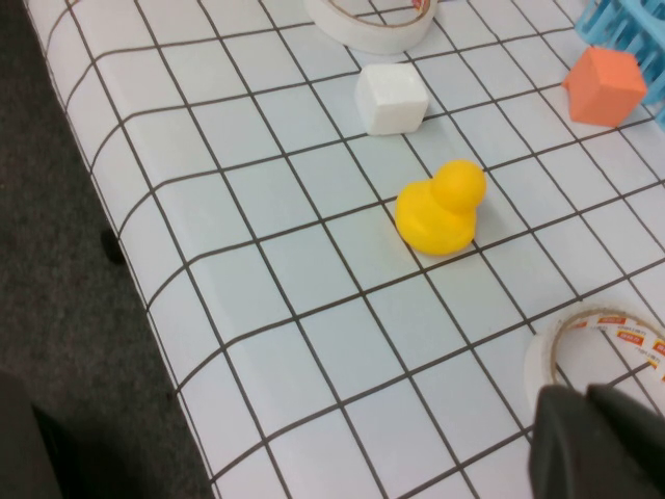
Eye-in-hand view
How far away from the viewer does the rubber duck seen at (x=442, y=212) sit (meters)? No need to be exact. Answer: 0.35m
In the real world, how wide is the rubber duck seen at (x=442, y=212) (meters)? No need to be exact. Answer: 0.04m
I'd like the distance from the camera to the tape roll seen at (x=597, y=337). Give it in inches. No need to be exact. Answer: 14in
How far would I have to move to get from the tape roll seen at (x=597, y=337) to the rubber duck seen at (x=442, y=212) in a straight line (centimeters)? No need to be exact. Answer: 11cm
